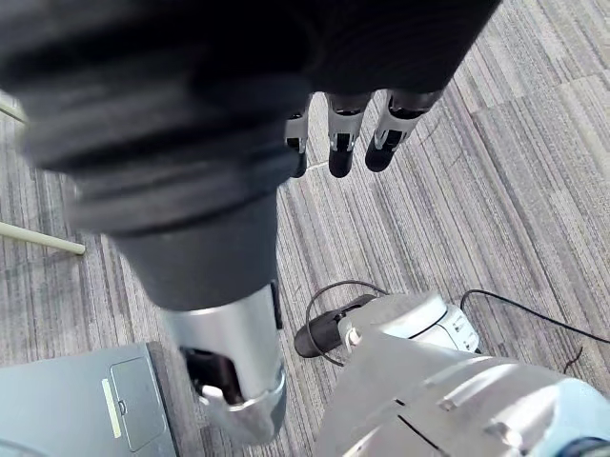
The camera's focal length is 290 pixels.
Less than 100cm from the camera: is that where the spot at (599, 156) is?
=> Yes
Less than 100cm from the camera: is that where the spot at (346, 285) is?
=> Yes
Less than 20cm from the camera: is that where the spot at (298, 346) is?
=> No
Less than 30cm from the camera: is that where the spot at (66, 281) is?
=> No
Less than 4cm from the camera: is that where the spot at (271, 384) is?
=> No
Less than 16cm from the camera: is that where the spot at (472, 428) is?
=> Yes
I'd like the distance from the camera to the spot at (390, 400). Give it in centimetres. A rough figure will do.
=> It's roughly 14cm from the lens.
